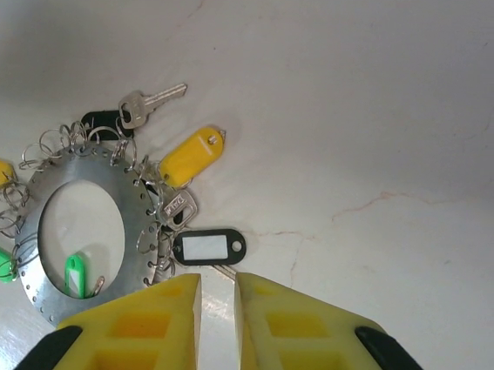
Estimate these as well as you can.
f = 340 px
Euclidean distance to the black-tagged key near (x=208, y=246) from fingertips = 121 mm
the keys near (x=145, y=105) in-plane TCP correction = Left by 50 mm; up by 4 mm
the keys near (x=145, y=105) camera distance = 237 mm
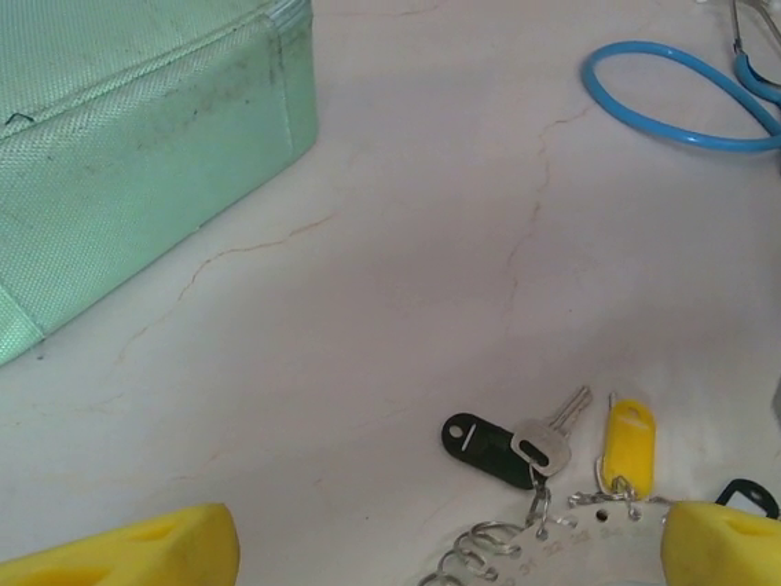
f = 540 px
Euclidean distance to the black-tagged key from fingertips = 137 mm
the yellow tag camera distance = 237 mm
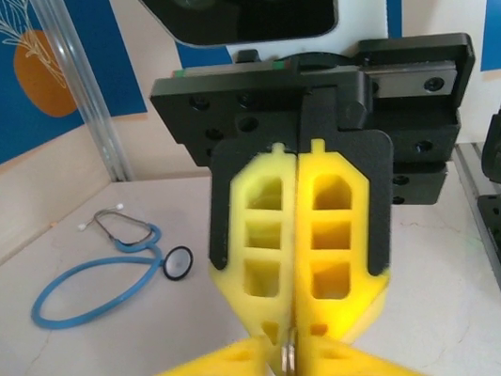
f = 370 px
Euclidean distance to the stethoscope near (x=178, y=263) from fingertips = 414 mm
